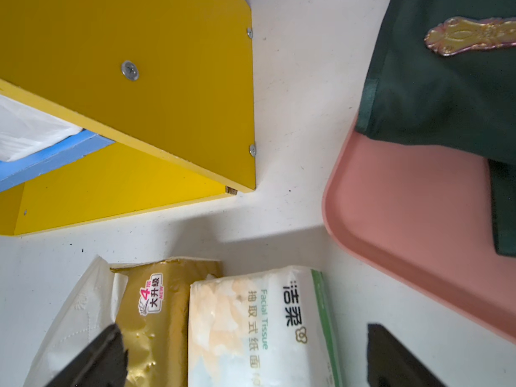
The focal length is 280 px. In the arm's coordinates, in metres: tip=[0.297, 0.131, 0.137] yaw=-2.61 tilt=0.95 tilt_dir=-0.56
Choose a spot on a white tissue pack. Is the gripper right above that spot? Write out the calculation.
White tissue pack: pixel (264, 383)
Where the gripper would land: (324, 317)
Gap right in the picture ~ -0.030 m
Gap up in the picture ~ -0.031 m
Picture right, in the arm's axes = (cos(yaw), sin(yaw)) = (cos(-2.61), sin(-2.61)) = (-0.862, -0.507)
Picture up, in the arm's axes = (-sin(yaw), cos(yaw)) = (0.507, -0.862)
Move = gap right * picture right + gap up * picture up = -0.030 * (-0.862, -0.507) + (-0.031) * (0.507, -0.862) = (0.010, 0.042) m
New position = tip + move = (0.297, 0.131) + (0.010, 0.042) = (0.307, 0.173) m
Distance to move = sqrt(0.010**2 + 0.042**2) = 0.043 m
Lined up (within 0.02 m)? 0.043 >= 0.02, so no
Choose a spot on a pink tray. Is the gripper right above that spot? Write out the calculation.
Pink tray: pixel (407, 197)
Where the gripper would land: (324, 317)
Gap right in the picture ~ 0.050 m
Gap up in the picture ~ 0.068 m
Picture right, in the arm's axes = (cos(yaw), sin(yaw)) = (cos(-2.61), sin(-2.61)) = (-0.862, -0.507)
Picture up, in the arm's axes = (-sin(yaw), cos(yaw)) = (0.507, -0.862)
Move = gap right * picture right + gap up * picture up = 0.050 * (-0.862, -0.507) + 0.068 * (0.507, -0.862) = (-0.009, -0.084) m
New position = tip + move = (0.297, 0.131) + (-0.009, -0.084) = (0.288, 0.047) m
Distance to move = sqrt((-0.009)**2 + (-0.084)**2) = 0.084 m
Lined up (within 0.02 m)? 0.084 >= 0.02, so no
